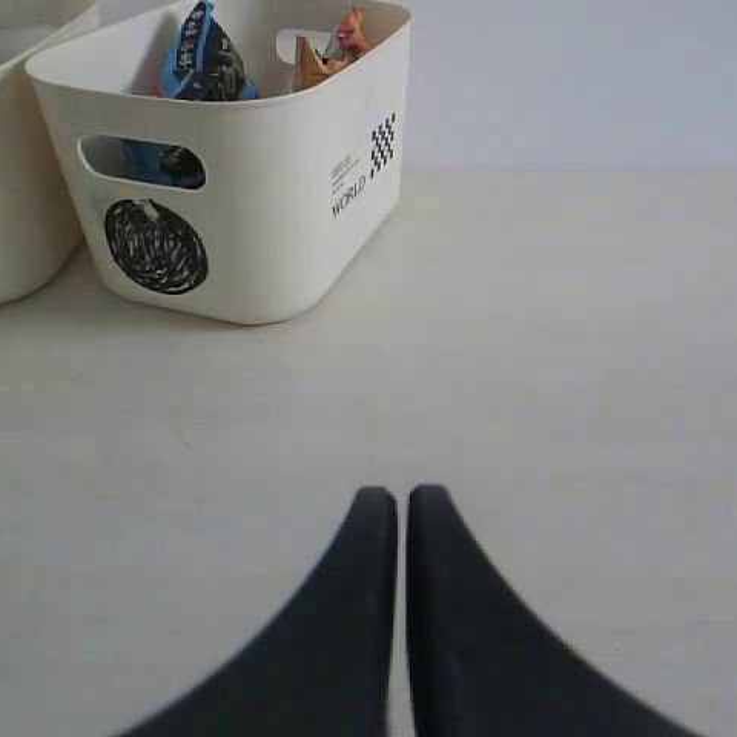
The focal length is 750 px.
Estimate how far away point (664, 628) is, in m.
0.301
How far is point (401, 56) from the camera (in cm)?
50.1
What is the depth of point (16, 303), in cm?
48.9
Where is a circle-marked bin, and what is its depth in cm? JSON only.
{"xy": [249, 249], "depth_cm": 42.9}
